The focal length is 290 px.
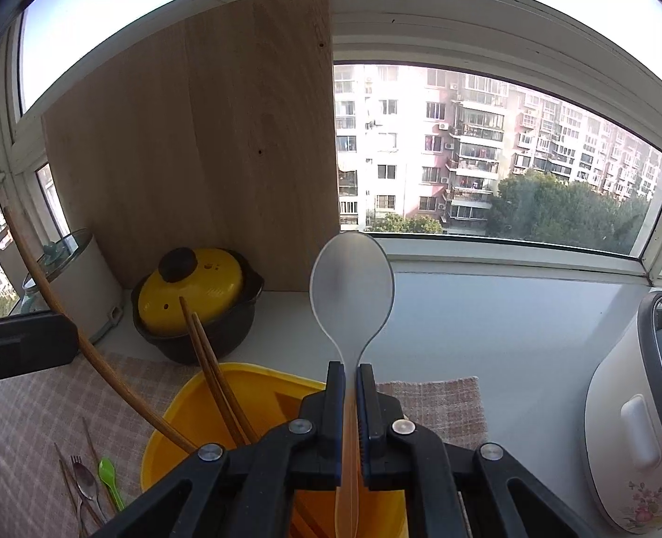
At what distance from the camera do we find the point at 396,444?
0.069m

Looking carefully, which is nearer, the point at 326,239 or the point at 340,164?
the point at 326,239

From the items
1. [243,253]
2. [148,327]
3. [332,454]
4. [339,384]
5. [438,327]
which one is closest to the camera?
[332,454]

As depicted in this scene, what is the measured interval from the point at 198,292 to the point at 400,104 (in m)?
0.356

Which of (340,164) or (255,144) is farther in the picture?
(340,164)

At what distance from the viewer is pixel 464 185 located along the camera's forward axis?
41.0 cm

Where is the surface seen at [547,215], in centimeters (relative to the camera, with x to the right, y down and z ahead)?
(38.8, -10.7, 40.8)

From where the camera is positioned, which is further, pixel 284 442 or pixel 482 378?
pixel 482 378

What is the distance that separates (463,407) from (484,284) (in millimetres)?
225

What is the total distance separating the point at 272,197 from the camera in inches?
13.59

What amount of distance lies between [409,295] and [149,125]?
17.28 inches

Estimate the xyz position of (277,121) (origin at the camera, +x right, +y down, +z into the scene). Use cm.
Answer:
(-6.1, -16.7, 29.1)

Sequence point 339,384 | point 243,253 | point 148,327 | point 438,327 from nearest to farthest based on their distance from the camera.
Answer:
point 339,384
point 148,327
point 438,327
point 243,253

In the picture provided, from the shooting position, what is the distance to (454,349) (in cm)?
32.2

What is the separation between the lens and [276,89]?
26.9cm

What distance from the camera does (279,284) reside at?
1.385ft

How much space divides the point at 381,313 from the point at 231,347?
257 millimetres

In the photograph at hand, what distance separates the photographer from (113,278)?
412 millimetres

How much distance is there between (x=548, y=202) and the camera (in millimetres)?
393

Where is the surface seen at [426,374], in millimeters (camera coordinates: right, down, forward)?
(108, 118, 297)

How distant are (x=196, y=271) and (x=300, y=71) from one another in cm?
25.2

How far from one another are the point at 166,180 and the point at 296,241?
206mm

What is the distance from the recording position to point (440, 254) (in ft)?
1.465
